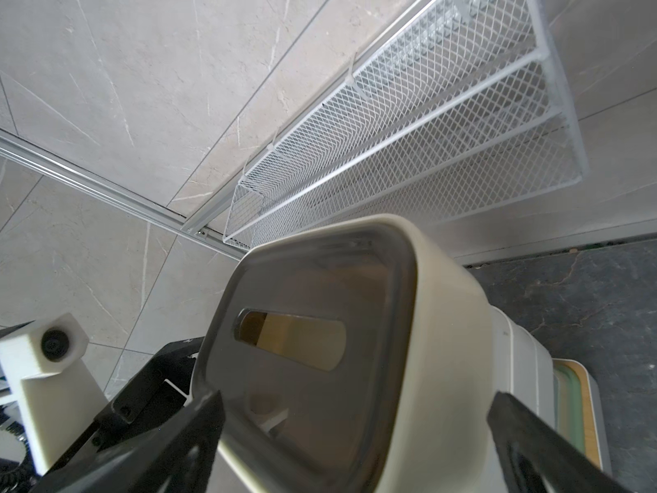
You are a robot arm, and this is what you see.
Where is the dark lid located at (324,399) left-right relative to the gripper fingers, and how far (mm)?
15 mm left
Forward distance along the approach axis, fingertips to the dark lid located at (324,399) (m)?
approx. 0.011 m
